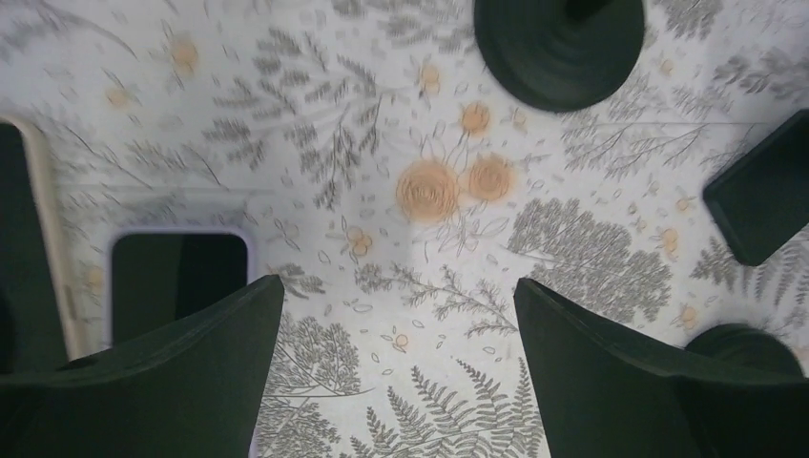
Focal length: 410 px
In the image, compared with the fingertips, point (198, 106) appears higher.
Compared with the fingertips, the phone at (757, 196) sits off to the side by 10 in right.
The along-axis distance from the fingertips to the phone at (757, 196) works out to 5 in.
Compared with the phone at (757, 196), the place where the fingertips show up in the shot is lower.
